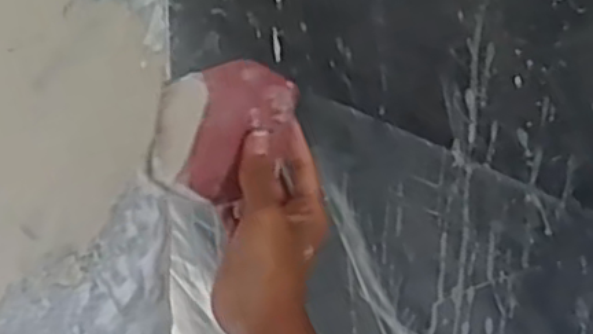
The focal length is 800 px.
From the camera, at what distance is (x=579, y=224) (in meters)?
0.49

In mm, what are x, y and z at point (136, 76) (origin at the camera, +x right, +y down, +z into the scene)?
(-92, -53, 480)

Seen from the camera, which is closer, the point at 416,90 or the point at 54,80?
the point at 54,80

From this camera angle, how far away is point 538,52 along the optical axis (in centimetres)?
44.3

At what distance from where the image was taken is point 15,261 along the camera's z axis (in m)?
0.46

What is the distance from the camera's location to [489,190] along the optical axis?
0.53 metres

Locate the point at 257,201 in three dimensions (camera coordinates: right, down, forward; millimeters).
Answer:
(-24, 22, 520)

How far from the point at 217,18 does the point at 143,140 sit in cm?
11.9

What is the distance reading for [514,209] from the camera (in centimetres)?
52.6

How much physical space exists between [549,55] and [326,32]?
163mm

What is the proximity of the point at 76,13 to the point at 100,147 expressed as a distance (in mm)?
88

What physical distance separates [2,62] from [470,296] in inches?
14.81

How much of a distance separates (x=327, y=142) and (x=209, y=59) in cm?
10.8

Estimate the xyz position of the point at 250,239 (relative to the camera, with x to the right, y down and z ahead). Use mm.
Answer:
(-28, 45, 509)

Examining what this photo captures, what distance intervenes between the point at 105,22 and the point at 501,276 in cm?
32.4

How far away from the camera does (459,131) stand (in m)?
0.52

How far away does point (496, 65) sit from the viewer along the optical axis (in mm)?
466

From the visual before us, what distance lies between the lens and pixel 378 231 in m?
0.64

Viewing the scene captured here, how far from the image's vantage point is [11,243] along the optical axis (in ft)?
1.48

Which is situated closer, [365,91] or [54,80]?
[54,80]
